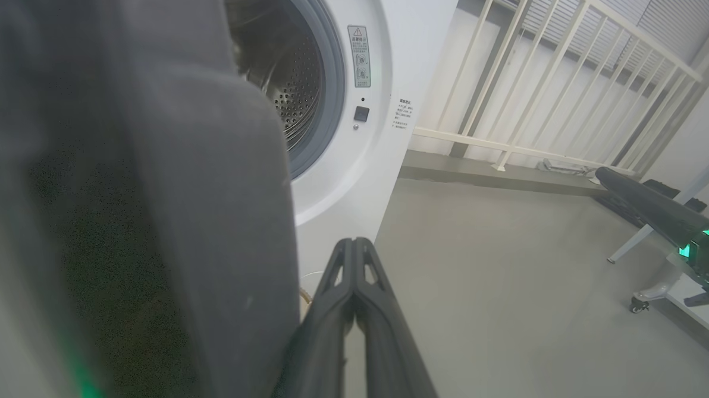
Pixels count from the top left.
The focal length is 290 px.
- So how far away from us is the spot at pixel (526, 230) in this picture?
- 1.27m or so.
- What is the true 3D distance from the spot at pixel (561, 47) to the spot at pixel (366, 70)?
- ~1.32m
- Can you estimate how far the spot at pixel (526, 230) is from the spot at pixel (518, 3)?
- Around 0.96m, point to point.
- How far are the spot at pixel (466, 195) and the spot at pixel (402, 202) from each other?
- They're about 0.42m apart.
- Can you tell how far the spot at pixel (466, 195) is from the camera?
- The spot at pixel (466, 195) sits about 1.46m away.
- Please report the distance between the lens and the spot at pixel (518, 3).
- It's about 1.17m away.
